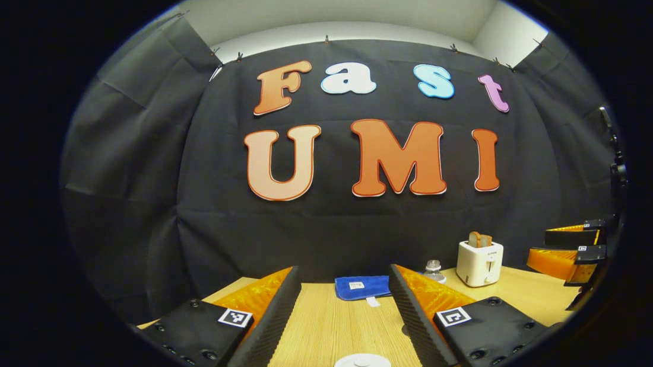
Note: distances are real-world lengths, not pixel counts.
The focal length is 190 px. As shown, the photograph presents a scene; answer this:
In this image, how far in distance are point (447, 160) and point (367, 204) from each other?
35.9cm

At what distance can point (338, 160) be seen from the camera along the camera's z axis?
2.186ft

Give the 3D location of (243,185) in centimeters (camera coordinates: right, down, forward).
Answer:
(-32.4, 0.9, 69.2)

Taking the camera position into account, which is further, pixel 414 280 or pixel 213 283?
pixel 213 283

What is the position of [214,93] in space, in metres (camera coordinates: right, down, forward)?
(-0.575, -0.512, 0.730)

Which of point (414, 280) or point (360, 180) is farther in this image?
point (360, 180)

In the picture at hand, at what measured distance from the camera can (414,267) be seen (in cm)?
60.8

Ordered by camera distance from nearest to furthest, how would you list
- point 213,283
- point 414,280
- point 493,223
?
point 414,280
point 493,223
point 213,283

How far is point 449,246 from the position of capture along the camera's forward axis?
58.1 cm

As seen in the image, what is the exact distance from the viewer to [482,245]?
0.42 meters

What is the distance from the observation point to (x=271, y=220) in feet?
2.21

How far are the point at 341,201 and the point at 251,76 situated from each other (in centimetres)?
81.3

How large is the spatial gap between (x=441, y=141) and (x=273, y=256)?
81.9 cm

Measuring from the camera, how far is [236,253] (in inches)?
26.27

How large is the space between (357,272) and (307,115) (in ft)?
2.35

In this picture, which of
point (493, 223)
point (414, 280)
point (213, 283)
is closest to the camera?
point (414, 280)

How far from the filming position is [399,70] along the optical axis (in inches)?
26.63

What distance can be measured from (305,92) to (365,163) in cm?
42.5

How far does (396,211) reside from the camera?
2.056ft

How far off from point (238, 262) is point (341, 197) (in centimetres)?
52.9

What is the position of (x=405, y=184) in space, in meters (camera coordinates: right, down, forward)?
(0.274, 0.004, 0.622)

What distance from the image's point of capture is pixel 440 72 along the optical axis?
63.7 centimetres
